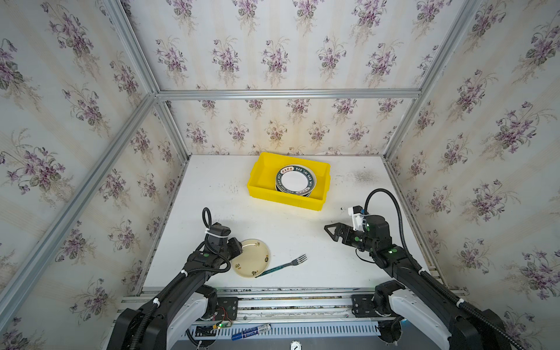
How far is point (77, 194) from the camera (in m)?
0.58
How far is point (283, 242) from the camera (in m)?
0.90
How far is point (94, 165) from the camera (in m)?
0.65
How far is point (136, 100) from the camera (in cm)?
86.0
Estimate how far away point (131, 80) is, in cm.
82.9
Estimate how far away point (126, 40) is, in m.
0.78
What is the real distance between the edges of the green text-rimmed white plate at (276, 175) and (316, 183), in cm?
19.6
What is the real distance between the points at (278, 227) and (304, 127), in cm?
55.5
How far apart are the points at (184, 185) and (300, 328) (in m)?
0.83
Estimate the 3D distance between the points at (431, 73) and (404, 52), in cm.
15.3
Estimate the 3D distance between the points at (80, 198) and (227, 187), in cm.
57.8
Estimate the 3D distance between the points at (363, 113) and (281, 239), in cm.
75.7
